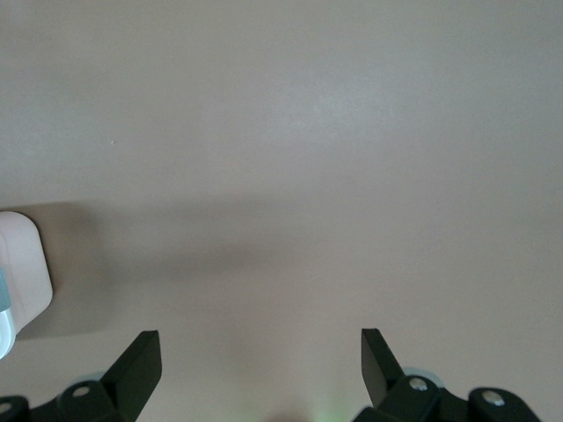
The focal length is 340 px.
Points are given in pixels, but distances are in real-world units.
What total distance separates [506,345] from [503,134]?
408 mm

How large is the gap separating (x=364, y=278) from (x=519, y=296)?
0.983ft

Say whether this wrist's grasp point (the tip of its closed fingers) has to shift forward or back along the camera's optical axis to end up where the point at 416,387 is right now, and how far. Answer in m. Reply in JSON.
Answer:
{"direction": "back", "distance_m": 0.060}

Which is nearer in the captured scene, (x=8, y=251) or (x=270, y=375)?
(x=8, y=251)

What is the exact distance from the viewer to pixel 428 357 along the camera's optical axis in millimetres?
665

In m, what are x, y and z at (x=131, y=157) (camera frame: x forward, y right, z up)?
(0.592, -0.266, 0.095)

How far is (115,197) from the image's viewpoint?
60.5cm

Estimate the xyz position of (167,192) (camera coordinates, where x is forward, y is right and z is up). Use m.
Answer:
(0.603, -0.206, 0.034)

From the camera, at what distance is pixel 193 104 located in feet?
1.886

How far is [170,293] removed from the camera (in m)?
0.639

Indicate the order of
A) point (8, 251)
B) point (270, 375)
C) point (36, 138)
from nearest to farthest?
point (8, 251), point (36, 138), point (270, 375)

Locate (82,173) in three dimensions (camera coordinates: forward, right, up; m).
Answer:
(0.597, -0.356, 0.069)

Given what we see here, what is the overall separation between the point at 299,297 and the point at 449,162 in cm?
36.4

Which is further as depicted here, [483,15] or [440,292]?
[440,292]

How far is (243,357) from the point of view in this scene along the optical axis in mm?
664

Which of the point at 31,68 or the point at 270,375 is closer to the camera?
the point at 31,68

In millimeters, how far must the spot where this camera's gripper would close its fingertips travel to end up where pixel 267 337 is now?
525

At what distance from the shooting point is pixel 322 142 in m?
0.587

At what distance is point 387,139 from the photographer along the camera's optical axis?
1.922ft

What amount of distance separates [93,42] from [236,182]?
32.7cm

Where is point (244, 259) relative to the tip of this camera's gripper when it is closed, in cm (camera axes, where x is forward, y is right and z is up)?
(46.3, -6.0, -2.7)

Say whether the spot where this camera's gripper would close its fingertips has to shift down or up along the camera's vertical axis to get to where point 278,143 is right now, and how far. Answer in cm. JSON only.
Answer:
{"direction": "up", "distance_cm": 17.8}

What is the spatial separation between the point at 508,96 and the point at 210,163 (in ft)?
1.711

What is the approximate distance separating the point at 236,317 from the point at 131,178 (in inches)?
12.62

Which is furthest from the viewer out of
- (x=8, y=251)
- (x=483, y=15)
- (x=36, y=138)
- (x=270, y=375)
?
(x=270, y=375)

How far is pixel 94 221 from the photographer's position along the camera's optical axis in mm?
613

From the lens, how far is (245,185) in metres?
0.601
